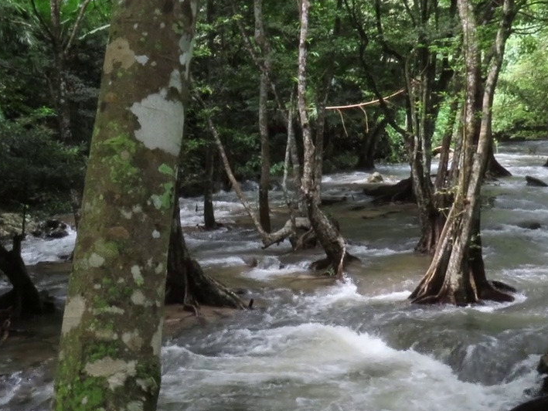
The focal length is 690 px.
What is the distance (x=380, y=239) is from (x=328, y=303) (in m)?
6.24

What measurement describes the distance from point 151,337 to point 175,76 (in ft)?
2.90

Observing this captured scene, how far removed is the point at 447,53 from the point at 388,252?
4.88 meters

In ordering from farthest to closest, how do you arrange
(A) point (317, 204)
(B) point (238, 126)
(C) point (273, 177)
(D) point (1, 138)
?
(C) point (273, 177)
(B) point (238, 126)
(A) point (317, 204)
(D) point (1, 138)

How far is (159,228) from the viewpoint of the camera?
217cm

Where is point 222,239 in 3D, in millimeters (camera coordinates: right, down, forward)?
(-1413, 914, 18569)

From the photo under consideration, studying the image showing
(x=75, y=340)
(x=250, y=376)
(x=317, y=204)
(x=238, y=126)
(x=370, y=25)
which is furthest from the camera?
(x=238, y=126)

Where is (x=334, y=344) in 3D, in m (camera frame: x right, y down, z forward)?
(0.82, 1.92, 9.49)

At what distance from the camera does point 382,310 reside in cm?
1104

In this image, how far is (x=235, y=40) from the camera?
18.1 m

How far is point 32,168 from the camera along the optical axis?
1043 cm

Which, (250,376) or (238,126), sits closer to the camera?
(250,376)

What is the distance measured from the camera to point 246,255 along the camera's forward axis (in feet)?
52.6

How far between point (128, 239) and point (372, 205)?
21534 mm

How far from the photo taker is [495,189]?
24886mm

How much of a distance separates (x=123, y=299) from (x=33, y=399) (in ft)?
19.6

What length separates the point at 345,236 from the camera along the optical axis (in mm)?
18211

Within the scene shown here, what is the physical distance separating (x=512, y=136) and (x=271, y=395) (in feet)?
62.3

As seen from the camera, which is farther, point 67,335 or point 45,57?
point 45,57

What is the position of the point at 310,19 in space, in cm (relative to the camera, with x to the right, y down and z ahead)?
(86, -450, 1696)

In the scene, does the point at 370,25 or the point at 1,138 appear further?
the point at 370,25

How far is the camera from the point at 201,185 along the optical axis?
26318mm

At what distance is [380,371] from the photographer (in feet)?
28.1
